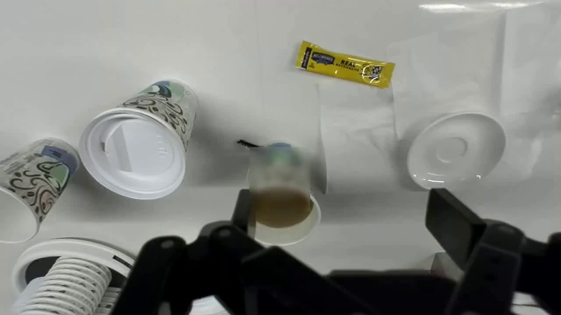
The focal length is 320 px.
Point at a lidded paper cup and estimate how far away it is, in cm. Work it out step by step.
Position in the image: (144, 153)
Edges: (124, 196), (145, 88)
Apparent size = √((145 - 124)² + (196 - 88)²) = 110 px
True size ≈ 11.0 cm
Depth = focal length · true size / apparent size = 320 · 11.0 / 110 = 32.0 cm
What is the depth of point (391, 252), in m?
0.538
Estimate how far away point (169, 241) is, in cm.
10.7
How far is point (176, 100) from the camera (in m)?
0.331
